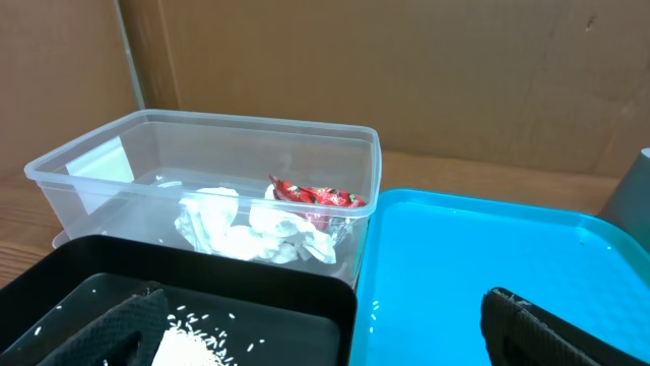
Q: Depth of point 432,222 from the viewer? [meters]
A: Roughly 0.421 m from the viewpoint.
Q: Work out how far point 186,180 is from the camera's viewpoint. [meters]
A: 0.471 m.
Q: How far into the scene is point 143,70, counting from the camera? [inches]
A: It's about 27.4 in away.
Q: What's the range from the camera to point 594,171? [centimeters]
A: Point 594,171 sits about 55.8 cm away.
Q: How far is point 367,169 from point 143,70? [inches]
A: That's roughly 22.6 in.
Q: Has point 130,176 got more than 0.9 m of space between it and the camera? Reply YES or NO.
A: NO
